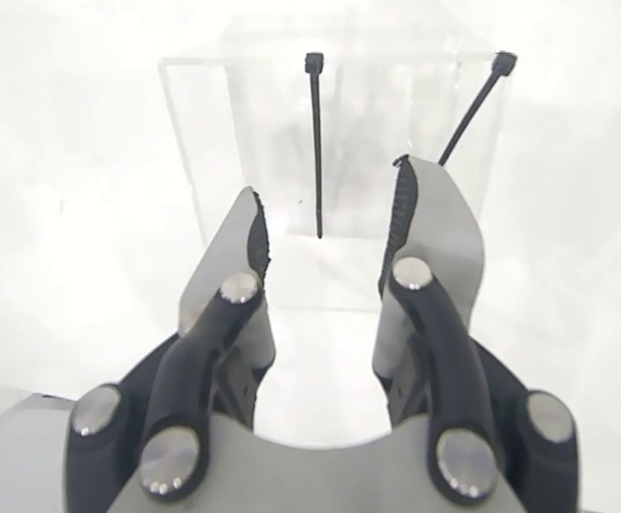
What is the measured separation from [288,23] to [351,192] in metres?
0.07

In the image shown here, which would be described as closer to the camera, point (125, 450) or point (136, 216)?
point (125, 450)

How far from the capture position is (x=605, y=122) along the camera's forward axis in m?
0.13

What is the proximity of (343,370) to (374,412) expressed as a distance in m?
0.04

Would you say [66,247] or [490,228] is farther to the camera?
[66,247]

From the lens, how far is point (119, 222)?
0.19m

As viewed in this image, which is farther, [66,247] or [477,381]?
[66,247]

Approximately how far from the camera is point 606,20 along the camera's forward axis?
0.11 meters

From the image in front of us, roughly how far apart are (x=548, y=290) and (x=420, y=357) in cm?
14.9

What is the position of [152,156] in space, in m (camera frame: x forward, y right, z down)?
(0.162, -0.066, -0.044)

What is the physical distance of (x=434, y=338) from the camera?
6.8 centimetres

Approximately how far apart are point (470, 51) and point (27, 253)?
0.23 metres

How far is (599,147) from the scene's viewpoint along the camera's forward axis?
5.30 inches

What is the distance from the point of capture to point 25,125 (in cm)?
16.2

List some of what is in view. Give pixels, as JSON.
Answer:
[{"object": "small clear box", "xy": [342, 169]}]

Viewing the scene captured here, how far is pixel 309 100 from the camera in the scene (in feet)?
0.45

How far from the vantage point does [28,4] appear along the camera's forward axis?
0.13 meters

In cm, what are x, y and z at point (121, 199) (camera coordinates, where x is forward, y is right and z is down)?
(17.9, -8.6, -2.8)
